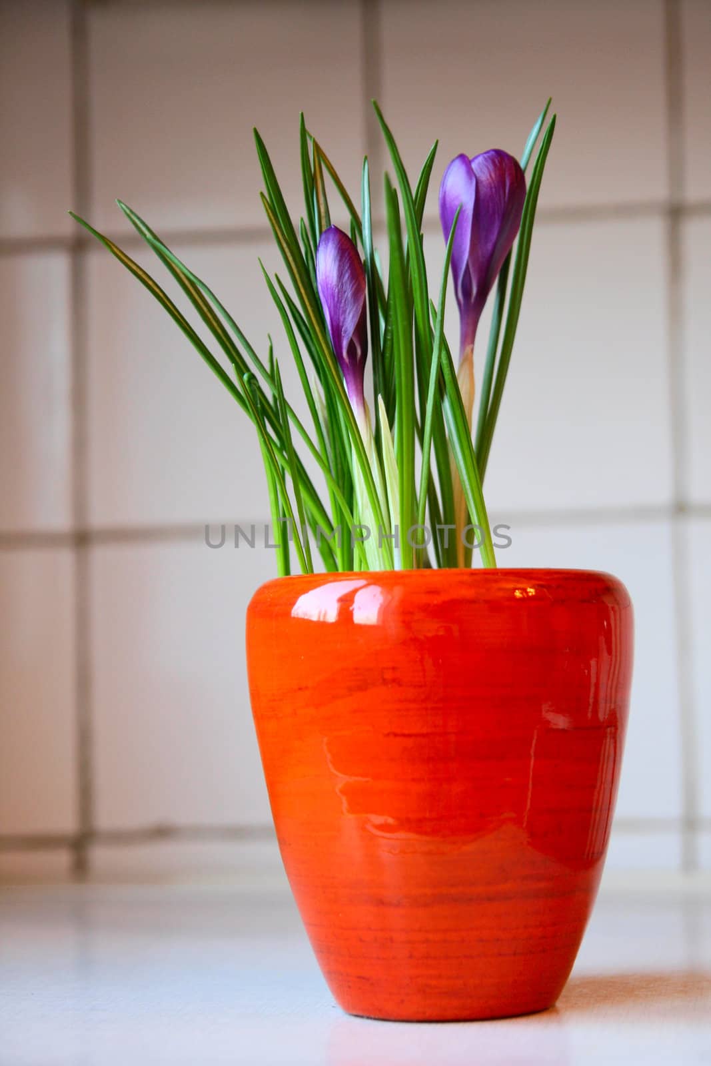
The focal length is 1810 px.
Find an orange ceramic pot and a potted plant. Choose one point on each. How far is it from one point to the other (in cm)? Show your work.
Orange ceramic pot: at (442, 777), depth: about 47.2 cm
Potted plant: at (404, 619), depth: about 47.2 cm
Difference across the image: about 4.2 cm
Depth difference = 47.2 - 47.2 = 0.0 cm
Straight-line distance = sqrt(difference across the image^2 + depth difference^2) = sqrt(4.2^2 + 0.0^2) = 4.2 cm
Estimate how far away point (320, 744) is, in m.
0.48
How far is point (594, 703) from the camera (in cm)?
48.4
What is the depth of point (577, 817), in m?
0.48
